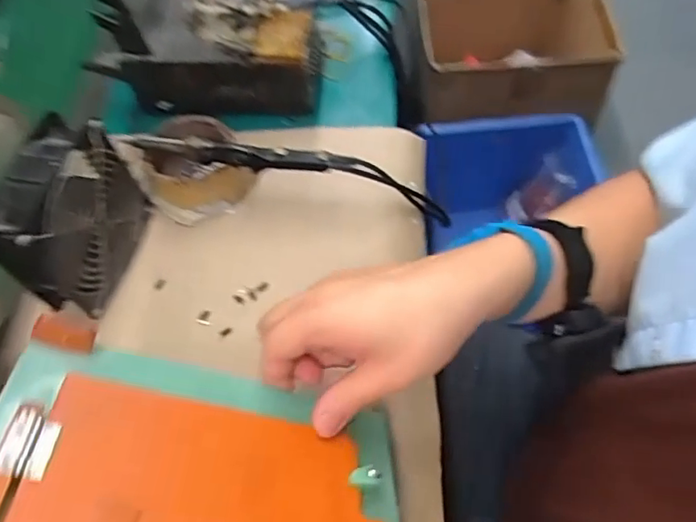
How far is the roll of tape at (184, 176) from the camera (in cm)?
52.1
